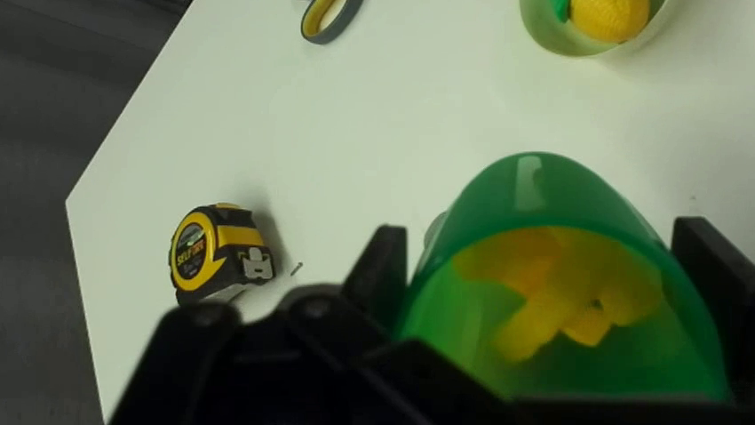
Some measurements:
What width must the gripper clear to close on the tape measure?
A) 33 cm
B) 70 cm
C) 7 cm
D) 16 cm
C
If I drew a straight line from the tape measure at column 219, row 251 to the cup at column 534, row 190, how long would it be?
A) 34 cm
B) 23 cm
A
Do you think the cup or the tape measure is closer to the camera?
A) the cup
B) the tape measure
A
